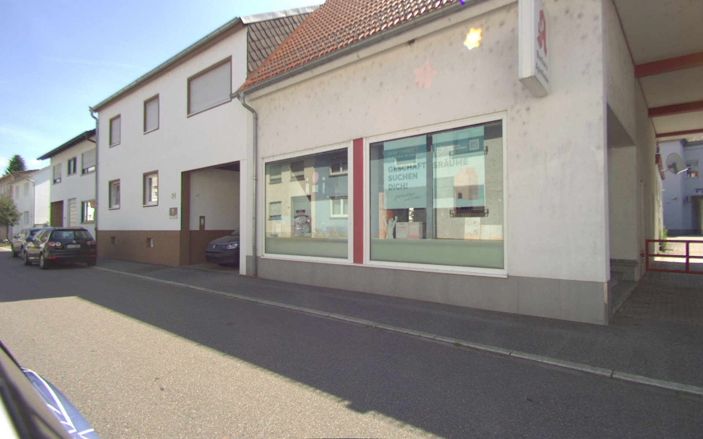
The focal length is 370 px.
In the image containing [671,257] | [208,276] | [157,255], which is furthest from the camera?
[157,255]

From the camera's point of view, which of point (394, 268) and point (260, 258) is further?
point (260, 258)

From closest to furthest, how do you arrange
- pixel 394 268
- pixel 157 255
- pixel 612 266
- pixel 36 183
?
pixel 612 266 < pixel 394 268 < pixel 157 255 < pixel 36 183

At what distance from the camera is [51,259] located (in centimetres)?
1353

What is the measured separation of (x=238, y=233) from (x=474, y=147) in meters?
9.43

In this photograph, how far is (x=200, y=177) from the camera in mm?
13985

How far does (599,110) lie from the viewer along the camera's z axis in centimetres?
530

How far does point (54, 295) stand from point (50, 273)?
6418 millimetres

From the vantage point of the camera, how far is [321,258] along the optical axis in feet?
28.9

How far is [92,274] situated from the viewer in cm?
1262

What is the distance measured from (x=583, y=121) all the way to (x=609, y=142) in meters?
0.46

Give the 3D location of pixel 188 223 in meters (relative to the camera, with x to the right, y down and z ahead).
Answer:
(-5.81, 0.20, 13.45)

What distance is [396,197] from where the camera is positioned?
756 cm

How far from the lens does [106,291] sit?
895 centimetres

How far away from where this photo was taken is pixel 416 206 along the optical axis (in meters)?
7.27

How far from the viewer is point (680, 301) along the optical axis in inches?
259

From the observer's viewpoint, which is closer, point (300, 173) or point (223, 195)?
point (300, 173)

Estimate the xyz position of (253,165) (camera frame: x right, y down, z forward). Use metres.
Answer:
(-2.69, -1.49, 10.57)

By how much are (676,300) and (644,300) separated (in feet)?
1.87

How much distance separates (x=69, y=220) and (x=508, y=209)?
27.3 meters

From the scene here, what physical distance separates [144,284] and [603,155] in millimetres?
10984

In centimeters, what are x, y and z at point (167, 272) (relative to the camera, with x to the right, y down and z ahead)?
(-614, 181, 1255)
